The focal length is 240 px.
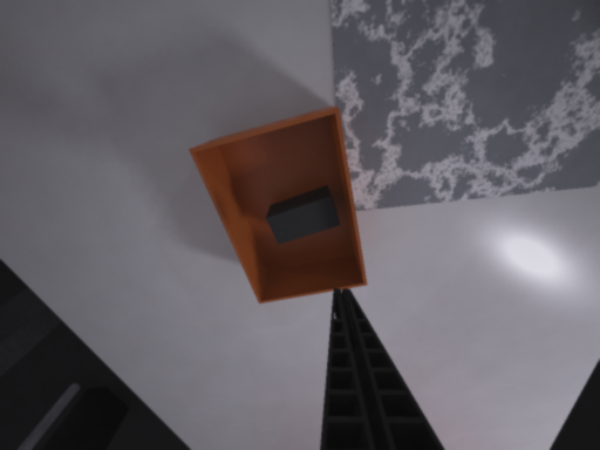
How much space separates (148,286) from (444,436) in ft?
1.919

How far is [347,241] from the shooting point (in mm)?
248

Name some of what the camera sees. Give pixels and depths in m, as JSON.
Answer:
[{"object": "block", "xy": [302, 215], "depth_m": 0.202}, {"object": "tray", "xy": [277, 179], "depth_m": 0.218}]

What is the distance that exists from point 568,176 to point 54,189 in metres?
0.484

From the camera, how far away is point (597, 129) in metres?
0.194

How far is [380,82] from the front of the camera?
182 millimetres

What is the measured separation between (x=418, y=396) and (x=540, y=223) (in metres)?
0.323

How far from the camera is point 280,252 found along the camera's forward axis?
0.839 ft

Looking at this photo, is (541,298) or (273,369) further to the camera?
(273,369)

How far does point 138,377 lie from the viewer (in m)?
0.379

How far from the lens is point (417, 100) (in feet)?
0.614

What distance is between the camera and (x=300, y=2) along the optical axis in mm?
163

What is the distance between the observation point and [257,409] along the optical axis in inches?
16.39

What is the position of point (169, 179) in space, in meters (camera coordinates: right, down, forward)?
(-0.124, -0.043, 0.224)

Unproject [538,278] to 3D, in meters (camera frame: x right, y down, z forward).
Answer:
(0.271, 0.061, 0.267)

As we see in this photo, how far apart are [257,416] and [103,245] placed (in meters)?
0.392

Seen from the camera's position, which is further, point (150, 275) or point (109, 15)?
point (150, 275)

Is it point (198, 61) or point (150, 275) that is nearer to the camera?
point (198, 61)
